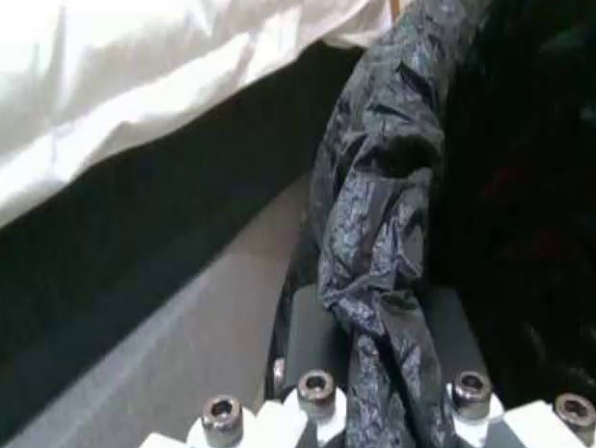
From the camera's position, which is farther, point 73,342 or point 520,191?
point 73,342

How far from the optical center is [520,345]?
20.3 centimetres

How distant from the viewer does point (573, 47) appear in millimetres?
161

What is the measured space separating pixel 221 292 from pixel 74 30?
0.280 m

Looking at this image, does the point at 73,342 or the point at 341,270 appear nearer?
the point at 341,270

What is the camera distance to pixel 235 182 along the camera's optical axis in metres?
0.547

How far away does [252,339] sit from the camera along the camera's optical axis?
2.020 feet

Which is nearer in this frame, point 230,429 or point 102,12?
point 230,429

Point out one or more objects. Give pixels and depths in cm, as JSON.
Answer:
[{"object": "bin", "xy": [594, 161], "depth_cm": 18.2}]

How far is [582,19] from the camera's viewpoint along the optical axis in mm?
157

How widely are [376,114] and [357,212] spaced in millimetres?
22

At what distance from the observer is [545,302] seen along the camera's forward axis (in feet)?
0.659

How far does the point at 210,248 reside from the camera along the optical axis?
526 mm

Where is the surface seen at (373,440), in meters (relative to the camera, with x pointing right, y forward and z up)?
(0.015, 0.089, -0.032)

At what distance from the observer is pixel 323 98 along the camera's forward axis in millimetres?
698

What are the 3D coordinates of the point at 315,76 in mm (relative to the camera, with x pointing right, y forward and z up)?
(26, 669, 152)

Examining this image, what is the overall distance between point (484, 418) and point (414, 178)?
0.046 metres
